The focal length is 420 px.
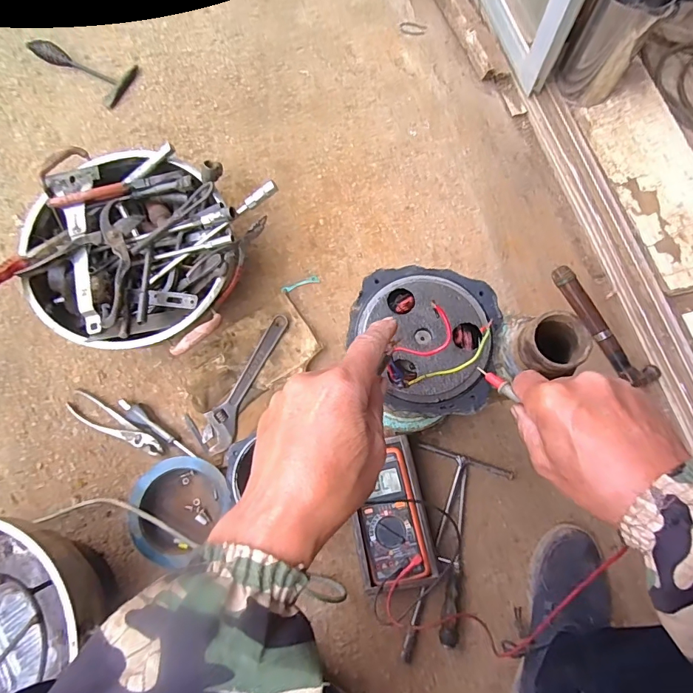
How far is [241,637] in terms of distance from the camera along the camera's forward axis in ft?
0.578

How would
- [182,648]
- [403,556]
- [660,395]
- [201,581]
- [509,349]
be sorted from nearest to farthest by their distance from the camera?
1. [182,648]
2. [201,581]
3. [509,349]
4. [403,556]
5. [660,395]

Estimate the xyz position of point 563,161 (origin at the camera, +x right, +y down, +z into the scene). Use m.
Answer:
(0.455, -0.389, 0.884)

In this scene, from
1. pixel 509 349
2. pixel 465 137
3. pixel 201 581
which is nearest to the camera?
pixel 201 581

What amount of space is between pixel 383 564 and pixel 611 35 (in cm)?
103.4

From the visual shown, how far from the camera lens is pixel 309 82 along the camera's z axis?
88.5 cm

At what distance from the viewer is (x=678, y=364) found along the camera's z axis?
763mm

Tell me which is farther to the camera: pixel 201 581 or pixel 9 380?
pixel 9 380

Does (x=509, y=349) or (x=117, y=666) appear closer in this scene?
(x=117, y=666)

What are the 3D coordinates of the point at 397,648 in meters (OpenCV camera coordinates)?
(0.074, 0.444, 0.620)

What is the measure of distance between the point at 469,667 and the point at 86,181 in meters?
0.929

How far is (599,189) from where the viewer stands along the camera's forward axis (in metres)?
0.870

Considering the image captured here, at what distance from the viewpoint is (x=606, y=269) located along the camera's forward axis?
82.2cm

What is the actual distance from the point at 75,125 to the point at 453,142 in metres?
0.782

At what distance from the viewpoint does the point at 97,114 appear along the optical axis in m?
0.883

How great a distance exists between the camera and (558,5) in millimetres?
767

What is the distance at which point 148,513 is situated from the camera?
657 mm

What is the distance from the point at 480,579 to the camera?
0.632 m

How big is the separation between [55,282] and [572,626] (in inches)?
34.53

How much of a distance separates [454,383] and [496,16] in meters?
1.017

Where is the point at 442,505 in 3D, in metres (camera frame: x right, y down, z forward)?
(0.149, 0.248, 0.656)

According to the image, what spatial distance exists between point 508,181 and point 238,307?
58.7 centimetres
